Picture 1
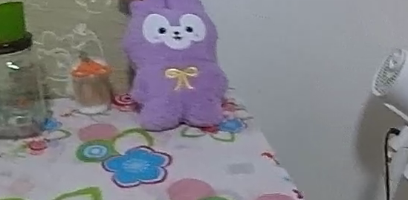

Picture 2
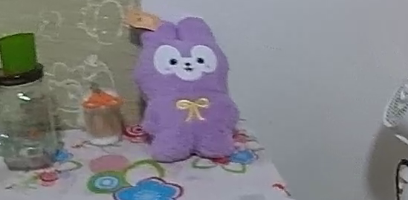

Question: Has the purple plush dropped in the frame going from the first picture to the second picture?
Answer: Yes

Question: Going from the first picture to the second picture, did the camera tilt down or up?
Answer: Up

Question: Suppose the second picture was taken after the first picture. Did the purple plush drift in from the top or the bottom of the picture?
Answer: The top

